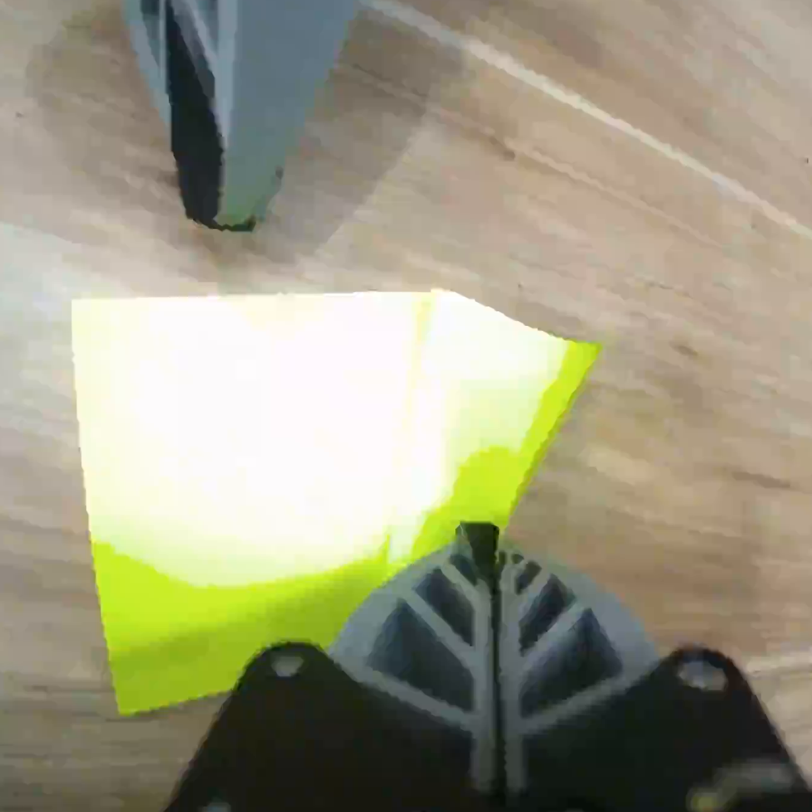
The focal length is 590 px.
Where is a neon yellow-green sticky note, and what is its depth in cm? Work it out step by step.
Location: (280, 446)
Edges: (86, 506), (519, 496)
Size in pixels = √((519 - 86)² + (506 - 496)²) = 433 px
Real size ≈ 8.7 cm
Depth = focal length · real size / size in pixels = 590 · 8.7 / 433 = 11.9 cm
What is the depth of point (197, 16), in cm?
8.2
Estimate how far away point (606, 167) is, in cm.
18.4
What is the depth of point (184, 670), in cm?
10.4
